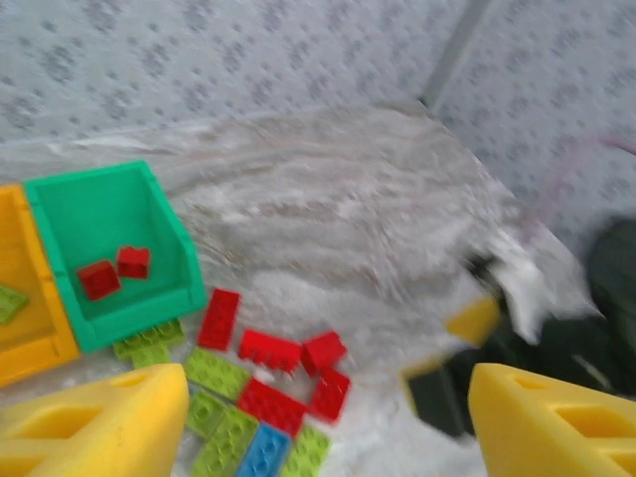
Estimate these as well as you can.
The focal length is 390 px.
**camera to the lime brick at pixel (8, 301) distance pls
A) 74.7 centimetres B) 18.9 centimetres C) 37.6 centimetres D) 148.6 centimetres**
C

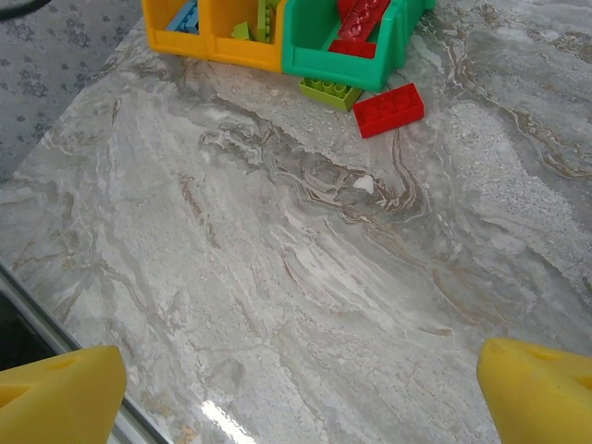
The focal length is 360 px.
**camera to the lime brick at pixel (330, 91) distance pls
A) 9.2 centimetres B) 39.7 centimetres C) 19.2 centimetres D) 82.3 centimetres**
B

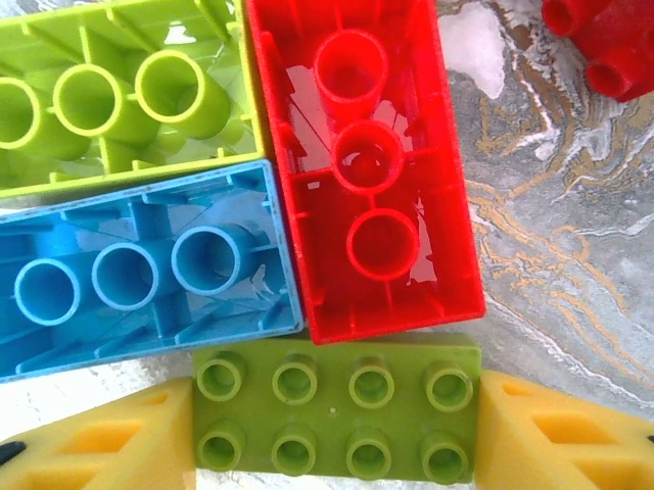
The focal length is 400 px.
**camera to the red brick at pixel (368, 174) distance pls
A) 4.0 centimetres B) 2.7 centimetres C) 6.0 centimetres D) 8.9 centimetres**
D

